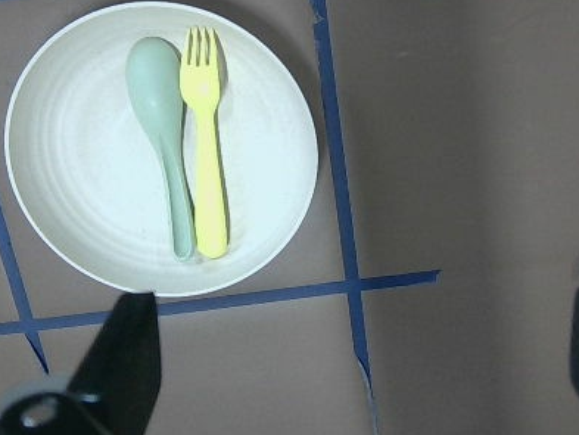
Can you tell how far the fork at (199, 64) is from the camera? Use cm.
about 43.3 centimeters
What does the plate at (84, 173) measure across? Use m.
about 0.200 meters
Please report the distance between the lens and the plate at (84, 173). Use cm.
about 46.8 centimeters
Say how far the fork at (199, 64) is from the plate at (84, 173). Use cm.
about 11.5 centimeters
